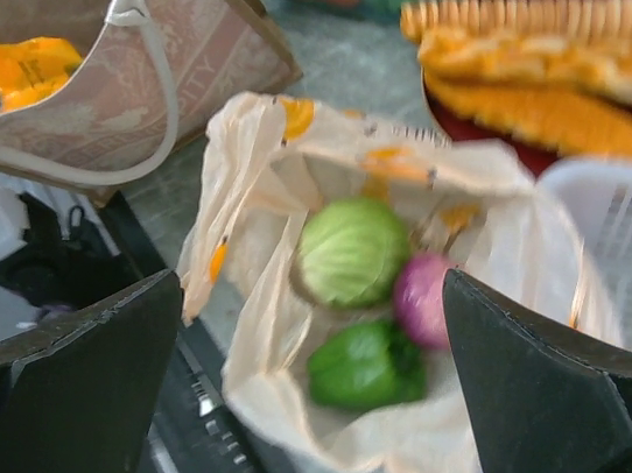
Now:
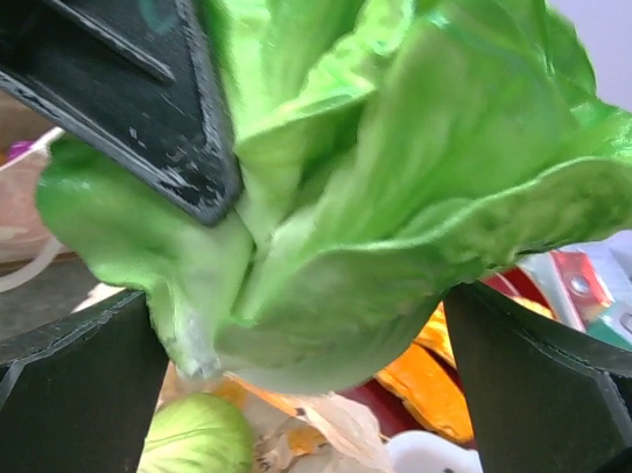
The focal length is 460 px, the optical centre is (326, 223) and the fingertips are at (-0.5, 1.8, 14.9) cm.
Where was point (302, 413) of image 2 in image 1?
[433, 173]
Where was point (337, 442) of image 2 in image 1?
[476, 189]
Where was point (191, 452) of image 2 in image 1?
[345, 242]
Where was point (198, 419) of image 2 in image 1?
[344, 216]
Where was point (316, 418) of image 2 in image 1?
[448, 174]
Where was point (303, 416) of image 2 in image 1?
[436, 176]
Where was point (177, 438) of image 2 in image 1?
[330, 235]
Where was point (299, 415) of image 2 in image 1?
[431, 177]
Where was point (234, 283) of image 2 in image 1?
out of view
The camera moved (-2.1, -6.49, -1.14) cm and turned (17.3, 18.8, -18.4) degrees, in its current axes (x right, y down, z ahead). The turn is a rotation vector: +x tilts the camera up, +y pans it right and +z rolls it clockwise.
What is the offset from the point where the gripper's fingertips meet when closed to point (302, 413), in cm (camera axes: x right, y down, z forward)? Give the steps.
Same point in image 1: (433, 173)
Lens distortion: small
Without the rotation = (433, 173) rotated by (-17.3, -18.8, 18.4) degrees = (270, 324)
Shift in y = 324 - 413 = -89 px
Pixels from centre = 324 - 223 = 101 px
Depth = (focal length · move down - pixels from centre · move ahead) / shift = (460 · (-6.49) - 101 · (-1.14)) / (-89) = (-2985.4 - (-115.14)) / (-89) = -2870.26 / (-89) = 32.3 cm
Right of the camera = (x - centre x) · depth / focal length = (302 - 326) · 32.3 / 460 = -1.7 cm
Down from the camera = (y - centre y) · depth / focal length = (413 - 223) · 32.3 / 460 = 13.3 cm
Offset = (right, down, depth) - fingertips = (-1.7, 13.3, 32.3) - (-0.5, 1.8, 14.9) = (-1.2, 11.5, 17.4) cm
Would closing now pinch that exact spot? no
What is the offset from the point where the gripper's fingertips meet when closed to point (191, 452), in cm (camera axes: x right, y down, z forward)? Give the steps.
Same point in image 1: (345, 242)
Lens distortion: small
Without the rotation = (345, 242) rotated by (-17.3, -18.8, 18.4) degrees = (156, 370)
Shift in y = 370 - 452 = -82 px
Pixels from centre = 370 - 223 = 147 px
Depth = (focal length · move down - pixels from centre · move ahead) / shift = (460 · (-6.49) - 147 · (-1.14)) / (-82) = (-2985.4 - (-167.58)) / (-82) = -2817.82 / (-82) = 34.4 cm
Right of the camera ≈ -10.2 cm
Down from the camera ≈ 17.3 cm
Offset = (right, down, depth) - fingertips = (-10.2, 17.3, 34.4) - (-0.5, 1.8, 14.9) = (-9.7, 15.5, 19.5) cm
Would closing now pinch that exact spot? no
